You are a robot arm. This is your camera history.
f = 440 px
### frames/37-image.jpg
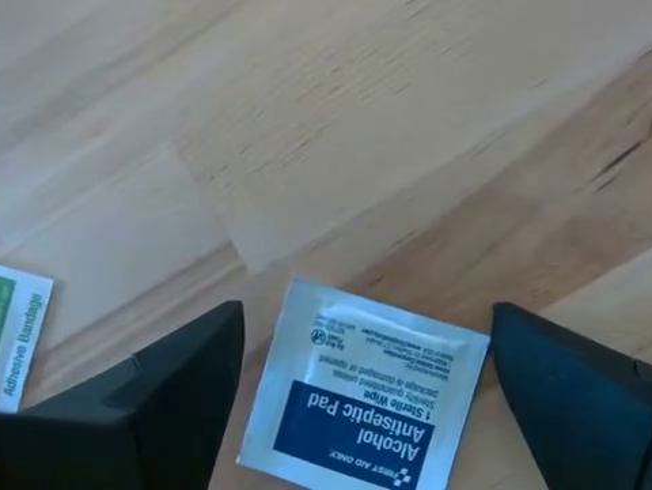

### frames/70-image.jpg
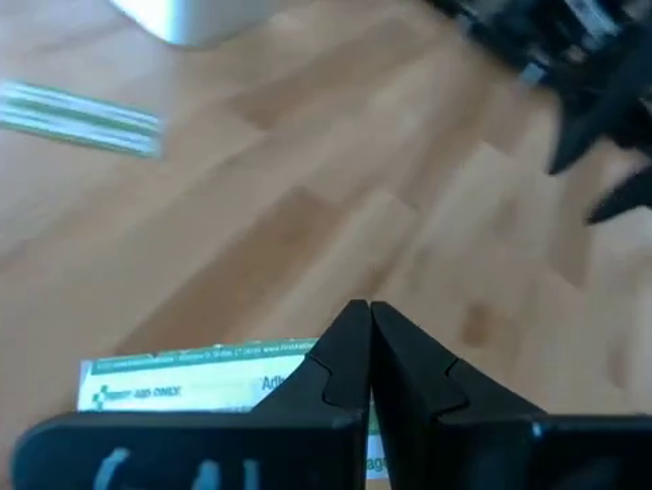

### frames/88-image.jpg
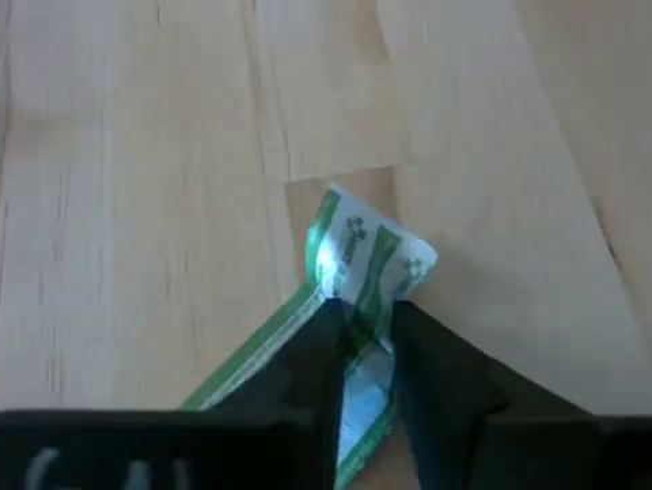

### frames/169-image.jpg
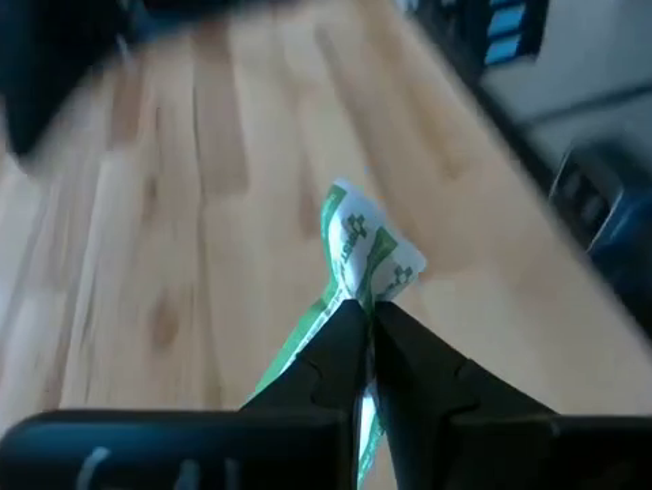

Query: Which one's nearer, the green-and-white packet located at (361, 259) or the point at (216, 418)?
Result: The point at (216, 418)
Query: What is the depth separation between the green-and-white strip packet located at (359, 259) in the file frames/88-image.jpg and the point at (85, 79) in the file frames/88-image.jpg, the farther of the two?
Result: 1.1in
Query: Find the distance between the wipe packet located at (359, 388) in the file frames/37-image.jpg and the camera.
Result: 3.8in
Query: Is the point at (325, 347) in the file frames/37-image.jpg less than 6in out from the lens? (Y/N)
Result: Y
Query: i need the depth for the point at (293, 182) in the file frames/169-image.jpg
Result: 12.9in
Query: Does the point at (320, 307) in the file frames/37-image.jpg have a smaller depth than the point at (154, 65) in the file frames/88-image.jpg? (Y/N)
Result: Y
